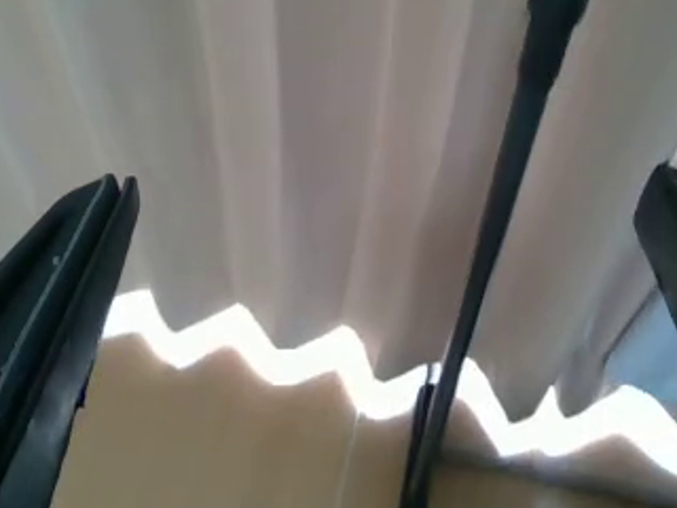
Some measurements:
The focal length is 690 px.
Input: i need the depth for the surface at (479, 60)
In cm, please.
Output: 63.1 centimetres.
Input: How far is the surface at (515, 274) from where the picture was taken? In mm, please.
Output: 890 millimetres.
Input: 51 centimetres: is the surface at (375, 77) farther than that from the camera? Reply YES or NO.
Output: YES.
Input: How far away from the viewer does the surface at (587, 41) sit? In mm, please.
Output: 624 millimetres.
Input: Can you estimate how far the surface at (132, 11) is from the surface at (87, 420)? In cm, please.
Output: 70.0 centimetres.
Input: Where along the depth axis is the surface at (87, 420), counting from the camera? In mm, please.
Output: 1118 millimetres.
